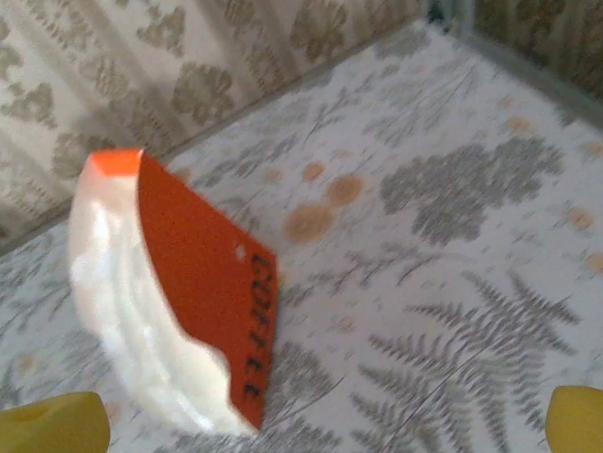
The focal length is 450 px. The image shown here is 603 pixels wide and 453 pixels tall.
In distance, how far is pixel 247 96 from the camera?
19.63 inches

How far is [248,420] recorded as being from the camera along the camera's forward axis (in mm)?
251

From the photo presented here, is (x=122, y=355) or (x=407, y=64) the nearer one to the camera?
(x=122, y=355)

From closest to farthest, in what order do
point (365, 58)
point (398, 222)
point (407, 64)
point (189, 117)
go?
point (398, 222) → point (407, 64) → point (365, 58) → point (189, 117)

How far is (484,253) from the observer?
0.934ft

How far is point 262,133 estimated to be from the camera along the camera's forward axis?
0.439 meters

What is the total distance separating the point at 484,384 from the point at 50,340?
334mm

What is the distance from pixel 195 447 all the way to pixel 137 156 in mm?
178

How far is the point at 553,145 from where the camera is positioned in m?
0.317

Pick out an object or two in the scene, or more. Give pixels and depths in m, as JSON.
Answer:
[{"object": "orange-and-white paper coffee filter pack", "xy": [172, 298], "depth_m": 0.219}]

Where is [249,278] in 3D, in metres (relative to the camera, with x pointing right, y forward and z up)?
(-0.032, 0.282, -0.033)

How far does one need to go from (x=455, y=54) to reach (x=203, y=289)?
32.9 cm

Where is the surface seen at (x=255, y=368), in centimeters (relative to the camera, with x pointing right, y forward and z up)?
(-2.7, 26.4, -8.5)

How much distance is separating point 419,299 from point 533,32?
310mm

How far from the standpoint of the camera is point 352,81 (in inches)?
17.43

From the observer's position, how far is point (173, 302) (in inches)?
8.59

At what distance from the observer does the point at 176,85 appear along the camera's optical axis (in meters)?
0.463

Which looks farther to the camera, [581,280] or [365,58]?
[365,58]
